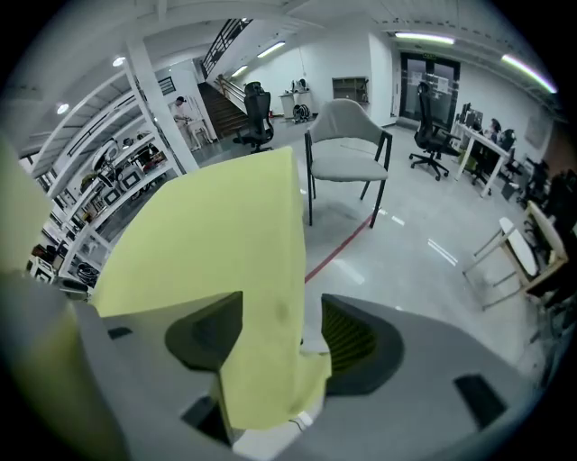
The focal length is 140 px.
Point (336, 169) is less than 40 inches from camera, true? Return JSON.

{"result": true}

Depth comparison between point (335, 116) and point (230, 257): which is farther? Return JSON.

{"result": "point (335, 116)"}

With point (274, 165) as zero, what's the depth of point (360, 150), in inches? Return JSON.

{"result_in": 58.1}

